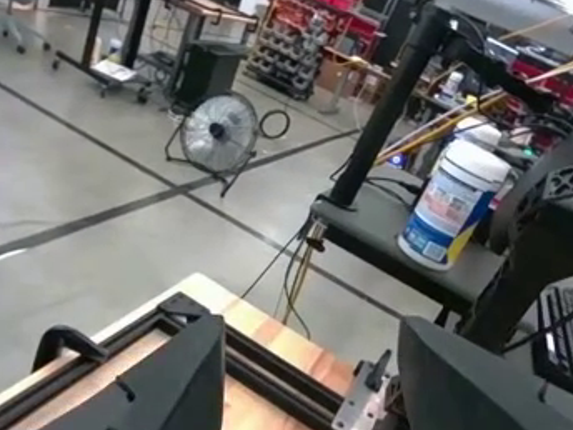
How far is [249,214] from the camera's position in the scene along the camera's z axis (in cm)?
342.2

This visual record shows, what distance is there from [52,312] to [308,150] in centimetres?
338.7

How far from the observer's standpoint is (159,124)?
4.22 meters

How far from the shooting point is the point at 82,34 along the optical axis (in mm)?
5163

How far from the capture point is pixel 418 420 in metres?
0.09

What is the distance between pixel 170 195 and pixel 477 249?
2.34m

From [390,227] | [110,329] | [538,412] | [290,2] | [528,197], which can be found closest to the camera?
[538,412]

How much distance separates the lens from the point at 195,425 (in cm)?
8.0

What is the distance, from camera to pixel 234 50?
4605 mm

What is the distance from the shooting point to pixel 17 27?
4.63m

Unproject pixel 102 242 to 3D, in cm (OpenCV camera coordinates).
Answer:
(-87.6, 13.2, 252.6)

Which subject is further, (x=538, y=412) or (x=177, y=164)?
(x=177, y=164)

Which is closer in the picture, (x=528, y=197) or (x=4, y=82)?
(x=528, y=197)

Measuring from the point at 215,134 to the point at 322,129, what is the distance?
228.9 centimetres

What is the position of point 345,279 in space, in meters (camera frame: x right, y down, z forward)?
(0.339, 0.374, 3.133)

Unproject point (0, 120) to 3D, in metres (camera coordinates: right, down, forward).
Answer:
(-1.757, -0.577, 3.265)

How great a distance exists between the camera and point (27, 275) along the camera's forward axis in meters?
2.12

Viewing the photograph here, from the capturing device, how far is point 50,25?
506.3 cm

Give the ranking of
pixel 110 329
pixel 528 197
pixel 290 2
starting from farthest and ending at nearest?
pixel 290 2
pixel 110 329
pixel 528 197

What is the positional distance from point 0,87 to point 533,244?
13.131ft

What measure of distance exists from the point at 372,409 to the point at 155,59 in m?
4.54

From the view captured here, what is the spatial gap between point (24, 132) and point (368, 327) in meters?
2.34

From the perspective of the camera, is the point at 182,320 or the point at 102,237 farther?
the point at 102,237
